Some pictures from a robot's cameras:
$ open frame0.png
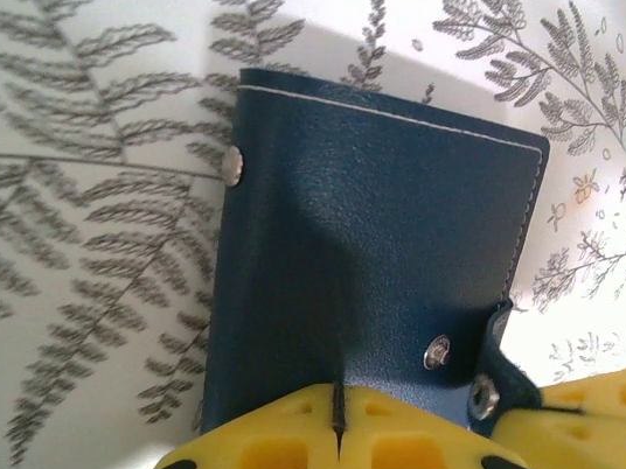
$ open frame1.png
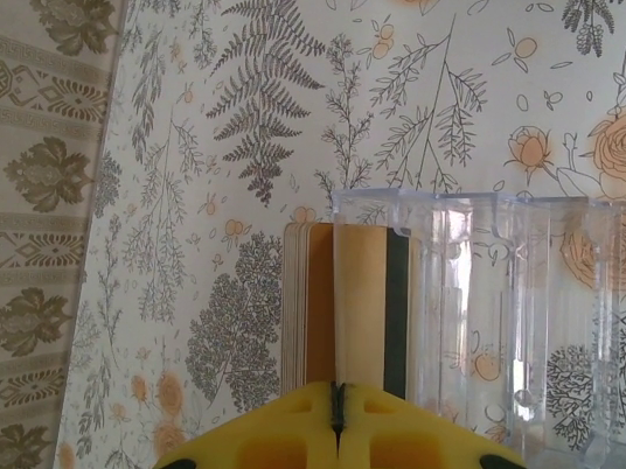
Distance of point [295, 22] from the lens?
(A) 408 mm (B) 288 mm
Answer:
B
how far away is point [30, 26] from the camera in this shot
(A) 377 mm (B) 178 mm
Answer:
A
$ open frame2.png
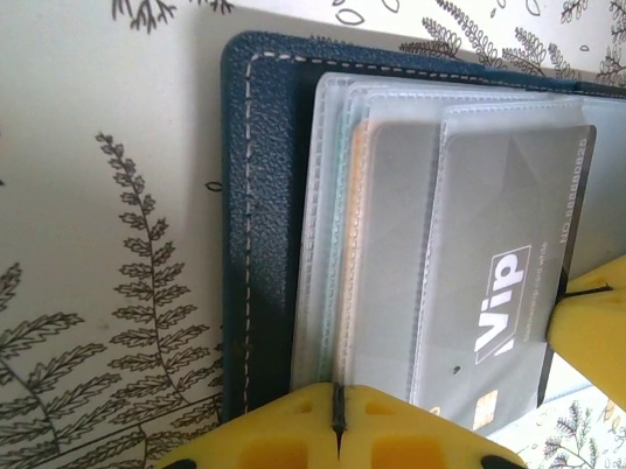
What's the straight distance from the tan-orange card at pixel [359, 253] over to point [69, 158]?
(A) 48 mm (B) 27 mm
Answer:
A
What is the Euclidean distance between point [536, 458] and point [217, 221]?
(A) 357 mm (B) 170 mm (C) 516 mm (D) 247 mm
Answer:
B
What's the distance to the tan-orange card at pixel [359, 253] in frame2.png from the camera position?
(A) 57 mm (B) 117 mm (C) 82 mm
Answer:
C
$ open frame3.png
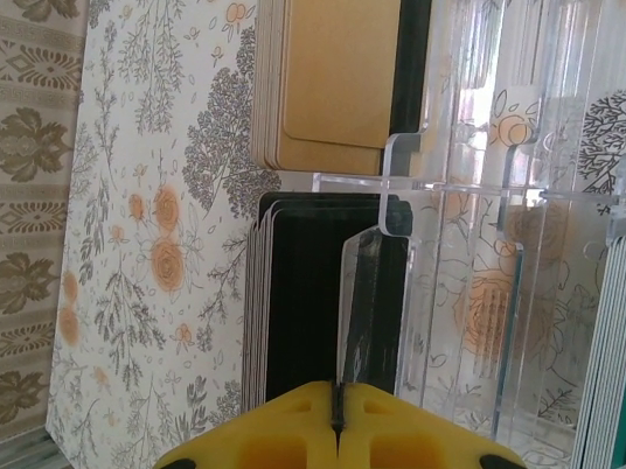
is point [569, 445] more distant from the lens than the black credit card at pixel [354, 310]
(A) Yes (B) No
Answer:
A
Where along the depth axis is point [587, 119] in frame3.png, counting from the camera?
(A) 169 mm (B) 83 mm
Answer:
A
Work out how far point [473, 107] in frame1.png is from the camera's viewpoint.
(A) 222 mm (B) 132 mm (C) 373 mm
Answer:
A
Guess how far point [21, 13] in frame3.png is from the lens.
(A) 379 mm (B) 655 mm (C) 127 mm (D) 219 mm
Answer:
A
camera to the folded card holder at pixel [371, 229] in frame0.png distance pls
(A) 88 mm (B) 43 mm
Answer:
A
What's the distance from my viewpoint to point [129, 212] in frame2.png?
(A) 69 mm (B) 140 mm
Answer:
A
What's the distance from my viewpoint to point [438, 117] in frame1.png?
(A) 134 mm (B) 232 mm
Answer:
B
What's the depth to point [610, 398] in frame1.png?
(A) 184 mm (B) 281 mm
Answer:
A
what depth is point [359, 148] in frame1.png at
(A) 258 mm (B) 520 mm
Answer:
A
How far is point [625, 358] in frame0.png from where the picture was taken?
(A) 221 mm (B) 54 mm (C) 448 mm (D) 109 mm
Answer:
A
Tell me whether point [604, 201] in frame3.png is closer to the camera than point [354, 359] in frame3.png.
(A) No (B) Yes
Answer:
A
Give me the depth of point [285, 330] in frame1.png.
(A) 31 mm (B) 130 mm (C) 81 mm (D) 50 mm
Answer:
B
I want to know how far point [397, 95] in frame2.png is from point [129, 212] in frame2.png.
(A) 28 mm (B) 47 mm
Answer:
B
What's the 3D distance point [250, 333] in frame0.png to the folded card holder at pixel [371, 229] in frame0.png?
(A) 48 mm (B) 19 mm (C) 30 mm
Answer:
C
